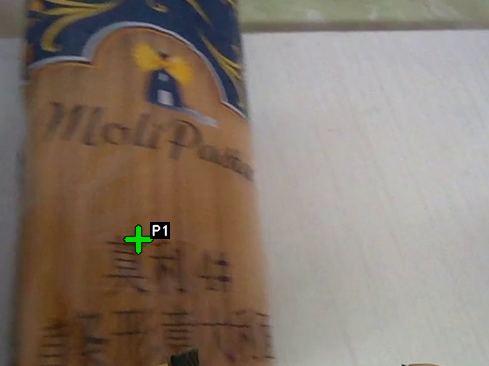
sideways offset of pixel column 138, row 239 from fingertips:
1.7 in left
